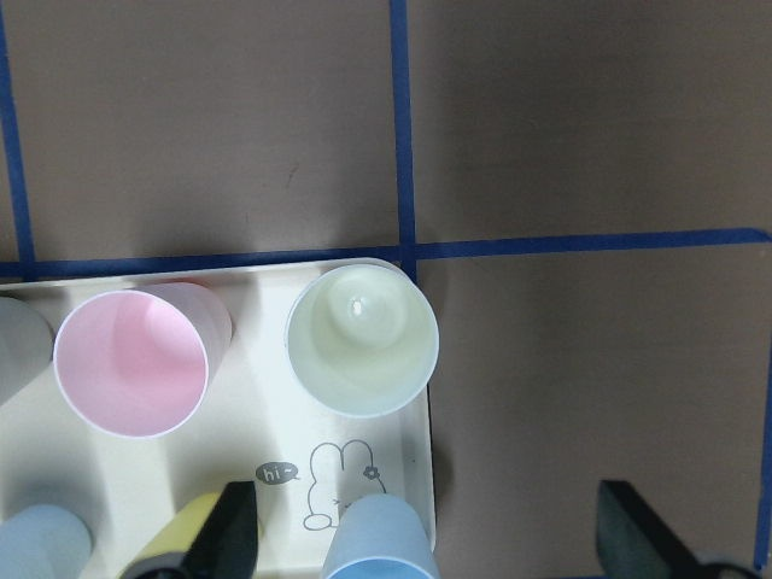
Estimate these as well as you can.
<question>Which way is the tray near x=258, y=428 from the gripper, left or right?</question>
<answer>left</answer>
<question>How far am I from the cup near x=140, y=350, measured at the fingertips?</question>
<answer>approx. 0.240 m</answer>
<question>how far ahead of the gripper tips is the tray along its axis</question>
<answer>approx. 0.204 m</answer>
